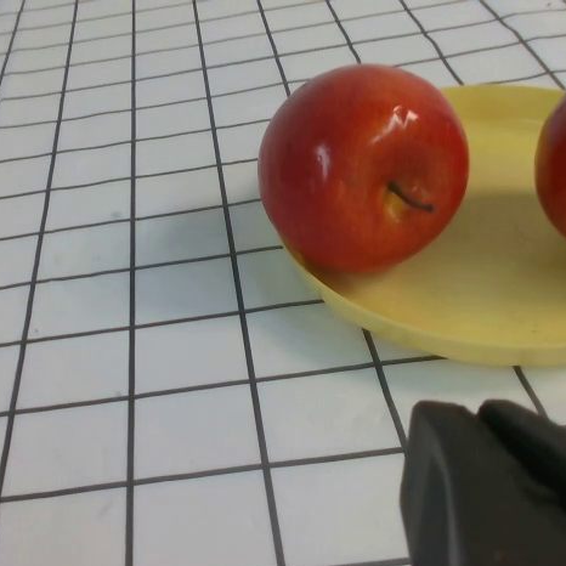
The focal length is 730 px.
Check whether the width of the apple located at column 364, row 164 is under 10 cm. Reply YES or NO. YES.
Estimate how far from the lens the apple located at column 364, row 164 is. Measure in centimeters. 26.7
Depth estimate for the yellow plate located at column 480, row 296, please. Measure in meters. 0.300
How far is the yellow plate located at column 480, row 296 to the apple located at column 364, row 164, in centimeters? 7.9
